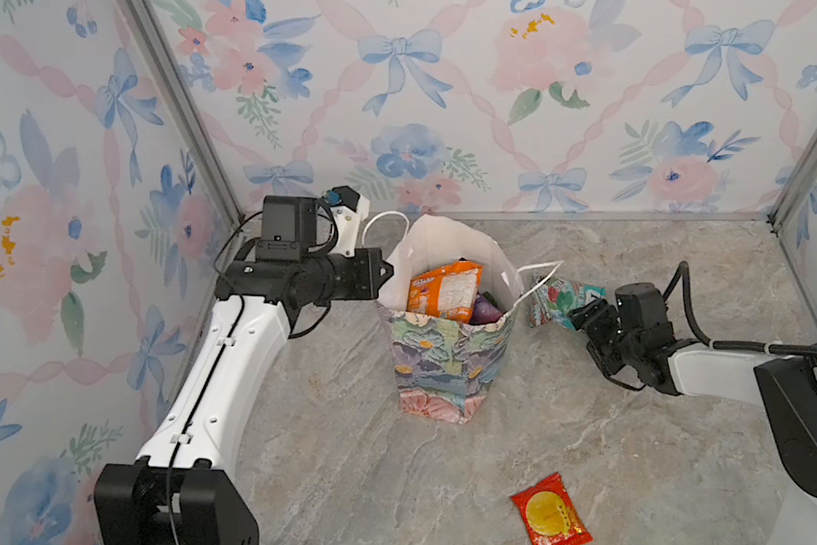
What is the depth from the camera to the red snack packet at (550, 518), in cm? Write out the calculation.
Opposite edges: (525, 530), (576, 505)
Physical span ≈ 8.4 cm
Span in the image = √((576 − 525)² + (530 − 505)²) = 57 px
Focal length ≈ 570 px
Distance from the camera = focal length × physical span / span in the image = 570 × 8.4 / 57 = 84.0 cm
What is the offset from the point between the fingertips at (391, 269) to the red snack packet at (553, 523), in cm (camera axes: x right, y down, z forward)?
23.4, 36.8, 0.0
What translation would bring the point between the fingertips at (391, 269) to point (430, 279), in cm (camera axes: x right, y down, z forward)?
5.0, 1.5, 7.7
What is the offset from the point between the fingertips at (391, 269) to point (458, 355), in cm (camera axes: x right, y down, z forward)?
9.8, 11.9, -3.1
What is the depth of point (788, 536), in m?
0.60
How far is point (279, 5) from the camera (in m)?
0.92
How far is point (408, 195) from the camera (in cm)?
123.2
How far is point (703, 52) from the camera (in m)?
0.99
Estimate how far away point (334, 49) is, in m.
0.98
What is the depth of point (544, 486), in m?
0.87
